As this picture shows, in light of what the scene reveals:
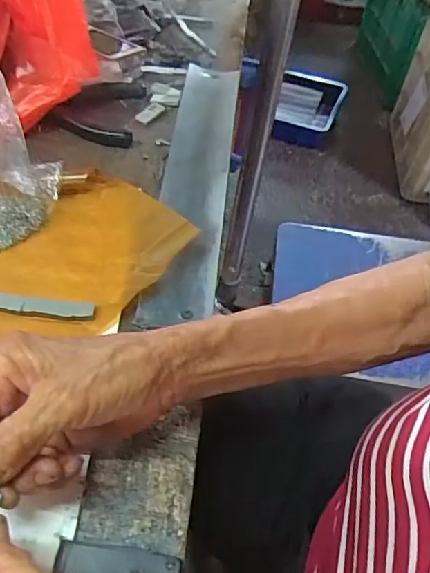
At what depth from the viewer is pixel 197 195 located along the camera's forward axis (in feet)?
1.41

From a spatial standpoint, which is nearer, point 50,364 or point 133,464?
point 50,364

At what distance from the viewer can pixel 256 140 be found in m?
0.89

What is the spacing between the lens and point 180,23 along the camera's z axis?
646 millimetres

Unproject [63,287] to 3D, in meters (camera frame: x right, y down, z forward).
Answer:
(-0.106, 0.001, 0.357)

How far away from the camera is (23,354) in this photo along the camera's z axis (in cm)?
23.0

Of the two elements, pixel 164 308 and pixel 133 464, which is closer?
pixel 133 464

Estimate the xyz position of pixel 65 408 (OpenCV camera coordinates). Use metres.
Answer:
(-0.063, 0.052, 0.211)

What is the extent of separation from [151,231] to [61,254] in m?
0.07

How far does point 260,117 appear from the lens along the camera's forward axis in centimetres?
85.7

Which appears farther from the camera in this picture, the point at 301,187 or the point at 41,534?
the point at 301,187

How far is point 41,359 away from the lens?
0.23m

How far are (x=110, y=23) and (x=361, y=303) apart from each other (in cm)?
46.9

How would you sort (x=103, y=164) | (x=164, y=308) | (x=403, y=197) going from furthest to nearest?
(x=403, y=197), (x=103, y=164), (x=164, y=308)

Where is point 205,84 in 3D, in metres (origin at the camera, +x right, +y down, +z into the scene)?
(-0.011, -0.199, 0.542)

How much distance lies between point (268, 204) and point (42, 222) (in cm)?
121.2

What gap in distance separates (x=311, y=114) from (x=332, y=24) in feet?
2.91

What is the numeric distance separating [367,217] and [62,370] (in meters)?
1.40

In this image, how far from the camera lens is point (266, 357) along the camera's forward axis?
11.15 inches

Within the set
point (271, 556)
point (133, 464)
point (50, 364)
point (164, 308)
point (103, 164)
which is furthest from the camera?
point (103, 164)

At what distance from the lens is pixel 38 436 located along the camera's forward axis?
0.21 metres

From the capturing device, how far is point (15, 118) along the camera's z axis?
0.37m

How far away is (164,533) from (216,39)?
0.55m
